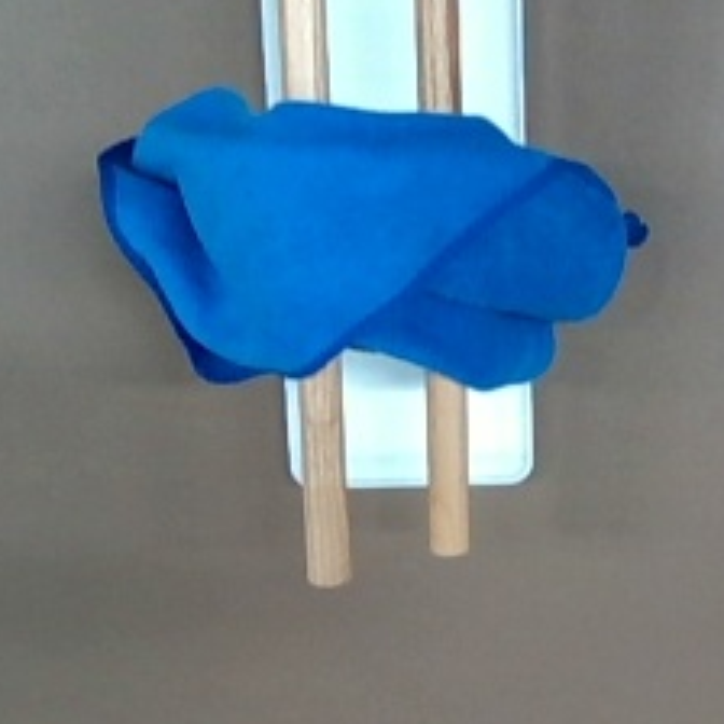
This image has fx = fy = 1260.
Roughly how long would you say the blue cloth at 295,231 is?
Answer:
approx. 0.190m
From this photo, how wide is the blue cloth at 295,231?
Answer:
approx. 0.075m
